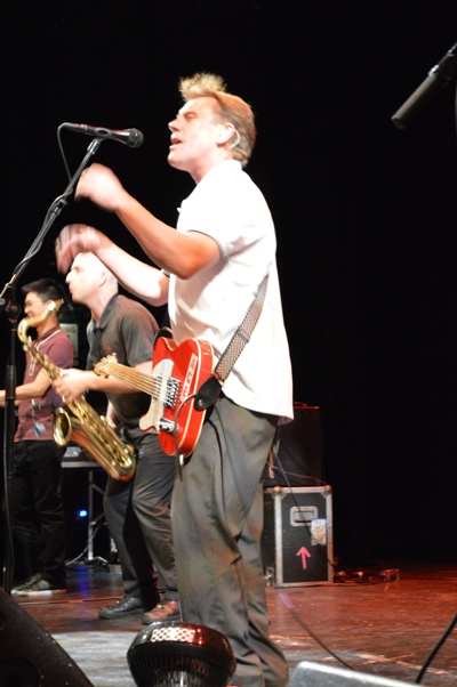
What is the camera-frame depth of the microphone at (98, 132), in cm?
371.9
